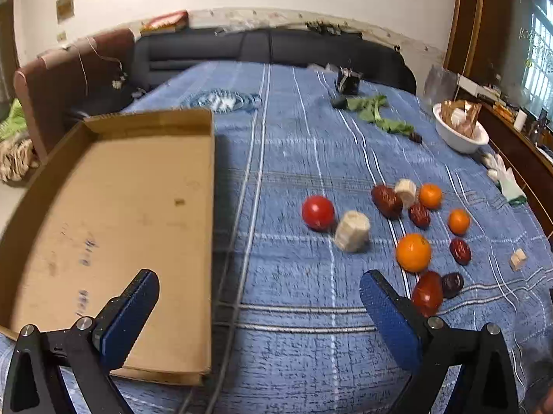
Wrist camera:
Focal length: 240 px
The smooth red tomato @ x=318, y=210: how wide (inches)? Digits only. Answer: 1.2
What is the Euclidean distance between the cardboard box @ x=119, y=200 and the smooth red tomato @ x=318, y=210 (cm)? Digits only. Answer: 19.8
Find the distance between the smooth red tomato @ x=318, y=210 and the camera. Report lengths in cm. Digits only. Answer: 20.2
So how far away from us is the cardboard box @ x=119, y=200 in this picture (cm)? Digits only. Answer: 22.0
